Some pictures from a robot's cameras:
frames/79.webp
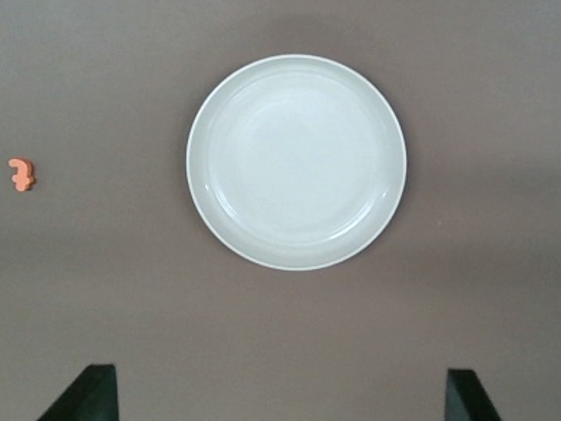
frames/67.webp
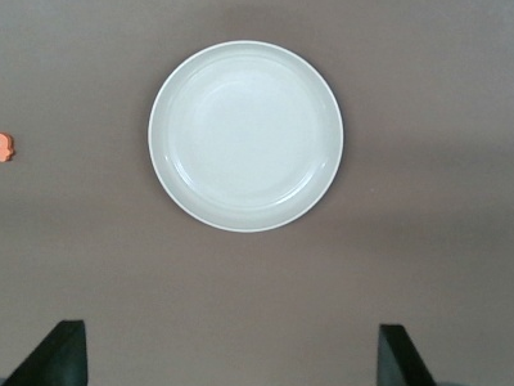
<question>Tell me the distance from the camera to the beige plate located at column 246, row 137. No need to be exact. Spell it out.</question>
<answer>Fifty-three centimetres.</answer>
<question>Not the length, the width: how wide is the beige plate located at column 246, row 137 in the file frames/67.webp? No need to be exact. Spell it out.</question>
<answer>Twenty centimetres.</answer>
